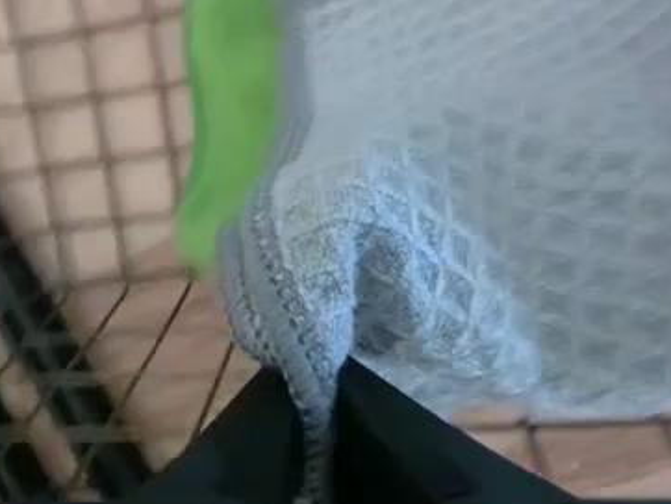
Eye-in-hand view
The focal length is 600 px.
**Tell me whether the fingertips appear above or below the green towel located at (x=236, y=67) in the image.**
In the image, the fingertips are below the green towel located at (x=236, y=67).

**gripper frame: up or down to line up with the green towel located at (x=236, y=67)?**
Move up.

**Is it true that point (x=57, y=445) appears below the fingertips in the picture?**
Yes.

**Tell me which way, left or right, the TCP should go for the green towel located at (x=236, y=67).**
Left, I think.

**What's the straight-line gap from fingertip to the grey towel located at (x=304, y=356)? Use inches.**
Around 0.9 in, I'd say.

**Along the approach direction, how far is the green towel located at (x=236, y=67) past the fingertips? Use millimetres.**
Still 127 mm.

